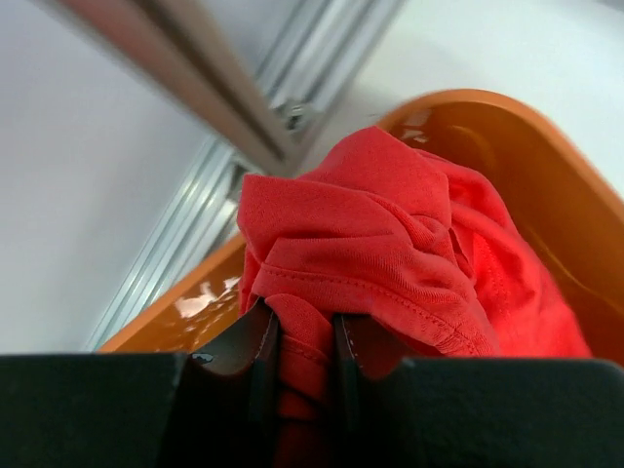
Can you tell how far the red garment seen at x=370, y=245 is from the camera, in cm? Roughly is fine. Estimated at 11 centimeters.
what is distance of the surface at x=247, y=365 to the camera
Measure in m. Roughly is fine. Somewhere near 0.07 meters.
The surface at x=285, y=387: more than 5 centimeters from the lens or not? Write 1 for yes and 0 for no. 1
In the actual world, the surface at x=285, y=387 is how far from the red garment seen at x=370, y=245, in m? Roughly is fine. Around 0.04 meters, point to point.
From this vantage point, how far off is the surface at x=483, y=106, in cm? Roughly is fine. Estimated at 24 centimeters.
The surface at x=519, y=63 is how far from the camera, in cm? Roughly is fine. The surface at x=519, y=63 sits about 39 centimeters away.
